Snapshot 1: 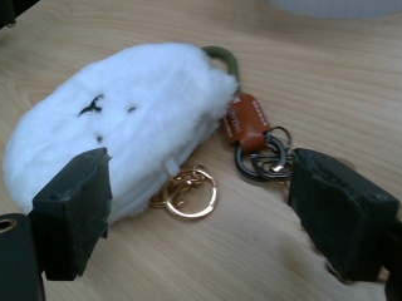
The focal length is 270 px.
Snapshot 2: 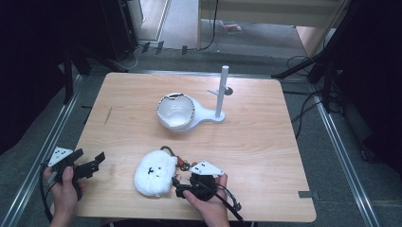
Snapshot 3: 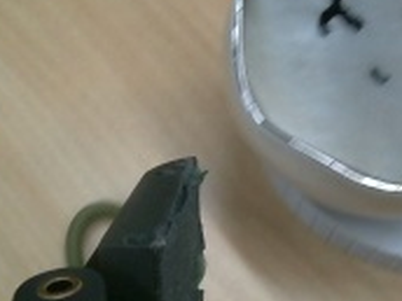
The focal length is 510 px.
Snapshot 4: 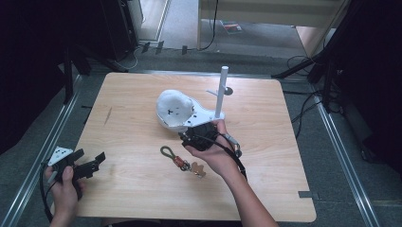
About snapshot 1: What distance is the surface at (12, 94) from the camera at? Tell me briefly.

24.3 centimeters or so.

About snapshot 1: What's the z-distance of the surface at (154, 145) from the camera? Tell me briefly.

It's about 13.6 centimeters away.

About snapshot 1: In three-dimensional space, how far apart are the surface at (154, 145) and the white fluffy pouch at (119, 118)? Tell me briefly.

About 3.3 centimeters apart.

